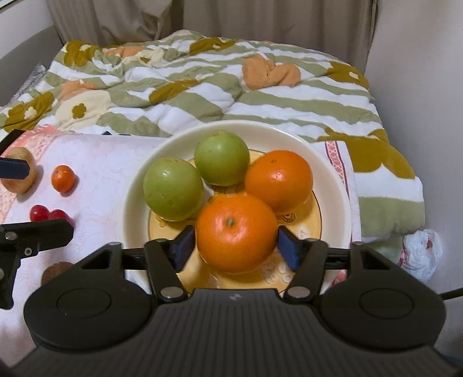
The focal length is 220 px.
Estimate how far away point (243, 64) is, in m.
0.682
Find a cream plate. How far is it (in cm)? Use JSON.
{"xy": [327, 212], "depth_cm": 18.6}
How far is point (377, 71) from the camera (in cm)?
79.7
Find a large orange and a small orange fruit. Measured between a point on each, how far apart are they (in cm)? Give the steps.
Large orange: at (237, 228), depth ≈ 12.0 cm
Small orange fruit: at (63, 177), depth ≈ 20.8 cm
Difference in the image plane ≈ 21.6 cm
Depth difference = 20.8 − 12.0 = 8.8 cm
Total distance = √(difference in the image plane² + depth difference²) = √(21.6² + 8.8²) = 23.3 cm
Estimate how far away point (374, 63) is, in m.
0.810
